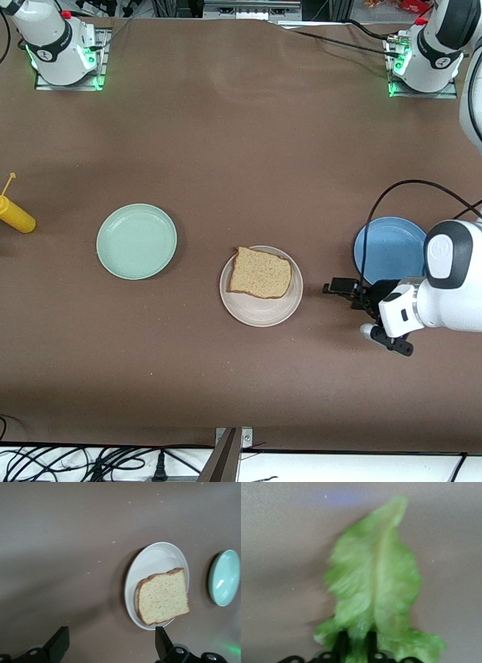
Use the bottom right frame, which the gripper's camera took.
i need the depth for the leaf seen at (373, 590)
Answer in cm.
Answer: 12.7
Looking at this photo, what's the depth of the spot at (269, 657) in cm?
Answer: 16.0
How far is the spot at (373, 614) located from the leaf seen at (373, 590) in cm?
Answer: 1.8
